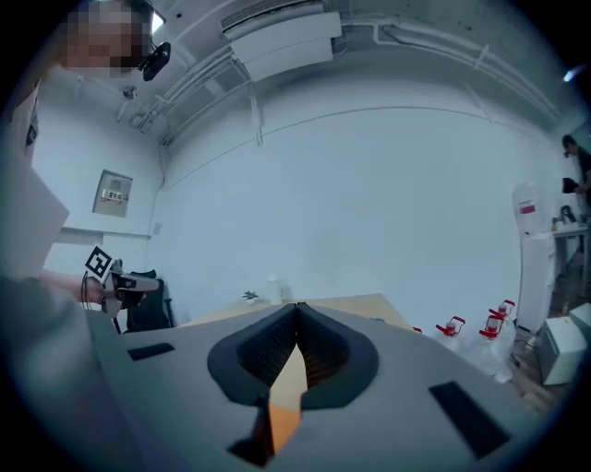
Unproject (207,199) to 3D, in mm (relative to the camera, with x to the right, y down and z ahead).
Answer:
(-878, -360, 1219)

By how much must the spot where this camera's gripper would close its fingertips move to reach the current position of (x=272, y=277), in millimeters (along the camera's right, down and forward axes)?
(-132, 190, 694)

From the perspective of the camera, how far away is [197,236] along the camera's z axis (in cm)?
121.2

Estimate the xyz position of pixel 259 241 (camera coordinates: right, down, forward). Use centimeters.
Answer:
(-27.4, 3.7, 100.3)

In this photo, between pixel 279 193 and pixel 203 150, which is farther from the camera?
pixel 203 150

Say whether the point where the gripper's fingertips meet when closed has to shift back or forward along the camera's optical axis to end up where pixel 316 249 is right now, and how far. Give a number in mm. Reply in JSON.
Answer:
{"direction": "forward", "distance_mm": 773}

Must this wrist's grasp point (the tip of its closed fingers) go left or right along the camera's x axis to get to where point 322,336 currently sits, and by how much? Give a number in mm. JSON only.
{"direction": "right", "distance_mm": 23}

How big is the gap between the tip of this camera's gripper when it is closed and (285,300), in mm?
876

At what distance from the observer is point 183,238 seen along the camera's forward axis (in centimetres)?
128.3

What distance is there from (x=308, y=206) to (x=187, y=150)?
194.3 cm

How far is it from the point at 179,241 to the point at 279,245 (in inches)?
48.85

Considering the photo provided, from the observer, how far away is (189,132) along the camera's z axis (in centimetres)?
153.9

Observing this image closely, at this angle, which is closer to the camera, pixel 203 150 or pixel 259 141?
pixel 259 141

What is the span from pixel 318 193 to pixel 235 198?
68.6cm

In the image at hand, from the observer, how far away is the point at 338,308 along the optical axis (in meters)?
0.66

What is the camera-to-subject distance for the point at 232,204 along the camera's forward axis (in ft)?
3.65

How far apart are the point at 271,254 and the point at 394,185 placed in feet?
3.11

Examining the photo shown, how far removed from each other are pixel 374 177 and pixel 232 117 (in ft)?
5.59

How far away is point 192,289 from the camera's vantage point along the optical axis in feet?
3.88

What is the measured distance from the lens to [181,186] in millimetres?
1400

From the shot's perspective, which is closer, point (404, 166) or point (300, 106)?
point (404, 166)

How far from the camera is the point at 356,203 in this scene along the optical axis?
2.726 ft

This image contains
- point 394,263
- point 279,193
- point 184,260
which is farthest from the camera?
point 184,260

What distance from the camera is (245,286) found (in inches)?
39.60

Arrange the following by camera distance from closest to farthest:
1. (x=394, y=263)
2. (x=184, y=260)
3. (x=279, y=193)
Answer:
(x=394, y=263), (x=279, y=193), (x=184, y=260)

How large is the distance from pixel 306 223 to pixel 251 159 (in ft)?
2.50

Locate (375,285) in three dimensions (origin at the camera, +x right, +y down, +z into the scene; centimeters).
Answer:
(47.7, 29.9, 75.6)
